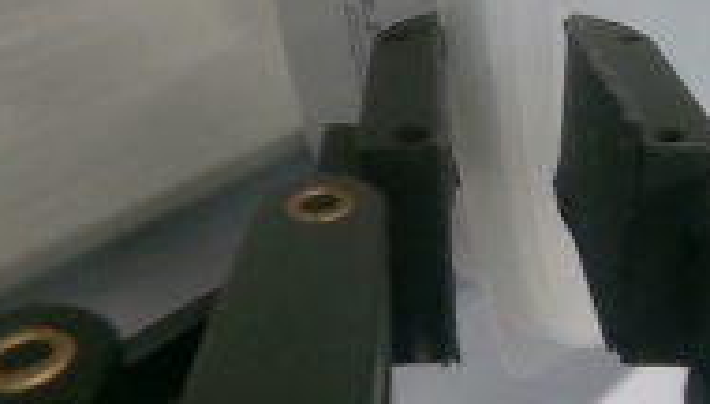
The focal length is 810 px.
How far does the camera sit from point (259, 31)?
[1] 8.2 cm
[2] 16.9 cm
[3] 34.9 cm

2

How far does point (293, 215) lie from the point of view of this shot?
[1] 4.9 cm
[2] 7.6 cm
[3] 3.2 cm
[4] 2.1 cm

2

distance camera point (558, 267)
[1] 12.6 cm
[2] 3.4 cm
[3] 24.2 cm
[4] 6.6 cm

1

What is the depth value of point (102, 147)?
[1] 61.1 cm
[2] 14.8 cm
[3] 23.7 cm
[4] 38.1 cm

2

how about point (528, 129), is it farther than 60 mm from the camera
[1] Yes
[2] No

1

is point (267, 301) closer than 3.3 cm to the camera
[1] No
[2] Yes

1

